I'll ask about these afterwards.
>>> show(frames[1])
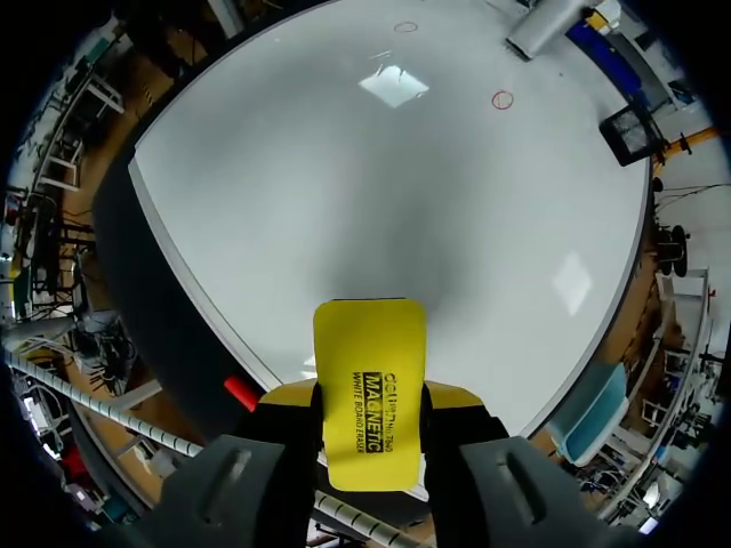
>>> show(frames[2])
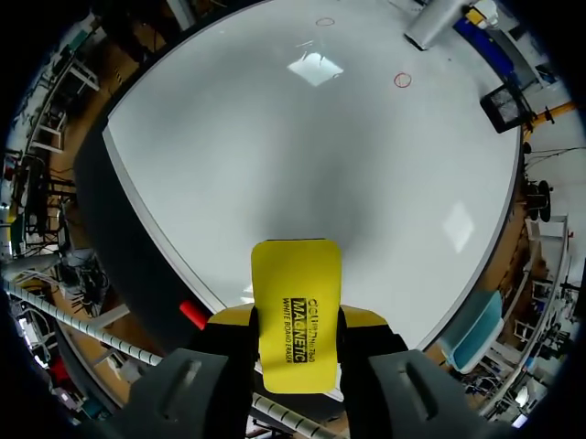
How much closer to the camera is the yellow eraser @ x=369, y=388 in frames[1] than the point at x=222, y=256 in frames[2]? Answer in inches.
3.0 inches
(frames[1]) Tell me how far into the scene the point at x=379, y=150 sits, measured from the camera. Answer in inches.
6.8 inches
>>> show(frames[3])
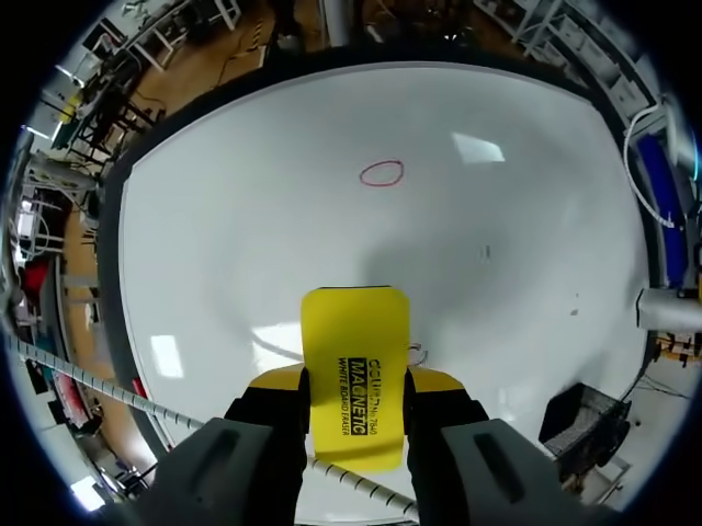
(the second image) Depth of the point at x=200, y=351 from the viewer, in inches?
2.2 inches
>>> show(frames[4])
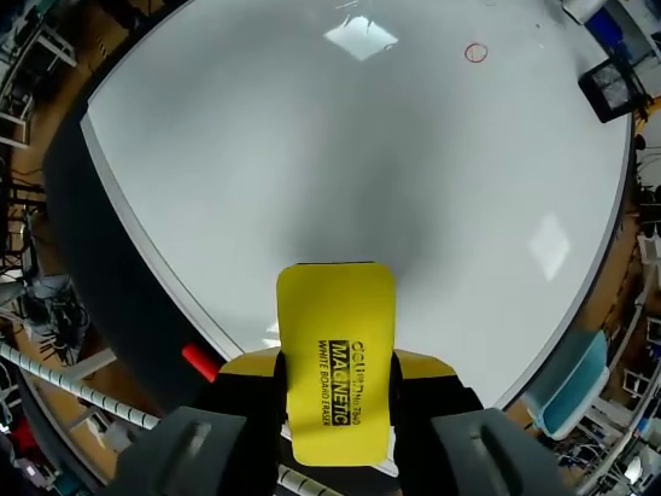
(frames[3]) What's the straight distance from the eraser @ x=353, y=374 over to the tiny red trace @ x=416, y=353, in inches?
4.1 inches
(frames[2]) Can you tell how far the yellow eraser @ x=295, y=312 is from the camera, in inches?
3.5 inches
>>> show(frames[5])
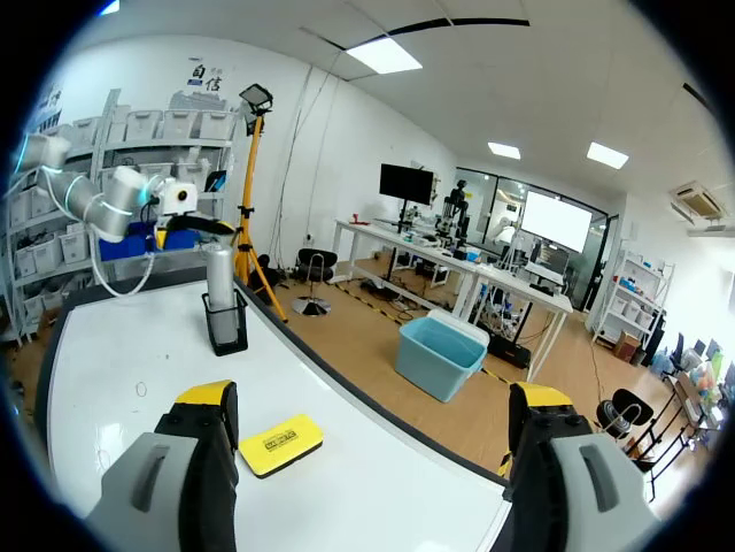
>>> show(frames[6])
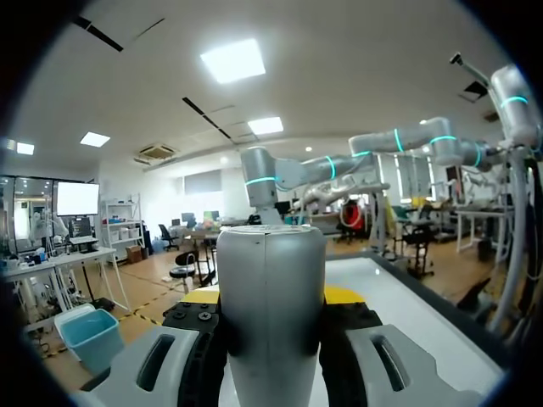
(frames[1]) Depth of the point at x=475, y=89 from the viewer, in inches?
6.8 inches
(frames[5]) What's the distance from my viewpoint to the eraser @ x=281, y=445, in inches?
9.0 inches
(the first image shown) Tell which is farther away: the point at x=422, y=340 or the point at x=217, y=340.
The point at x=217, y=340
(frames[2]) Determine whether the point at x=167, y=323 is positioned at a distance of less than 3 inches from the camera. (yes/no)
No
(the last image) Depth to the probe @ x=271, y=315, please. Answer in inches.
2.6 inches
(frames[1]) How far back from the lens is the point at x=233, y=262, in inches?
6.7 inches
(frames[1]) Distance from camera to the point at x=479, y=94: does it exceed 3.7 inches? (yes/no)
Yes
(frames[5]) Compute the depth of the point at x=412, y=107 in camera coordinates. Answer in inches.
121.6 inches
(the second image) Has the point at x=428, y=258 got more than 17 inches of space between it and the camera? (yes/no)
No
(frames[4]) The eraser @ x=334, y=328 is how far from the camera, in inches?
3.7 inches
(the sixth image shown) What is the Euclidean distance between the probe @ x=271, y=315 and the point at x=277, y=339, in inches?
0.6 inches
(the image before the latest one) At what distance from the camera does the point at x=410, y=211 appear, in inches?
130.6 inches
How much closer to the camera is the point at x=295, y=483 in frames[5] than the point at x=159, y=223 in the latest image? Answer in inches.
171.4 inches
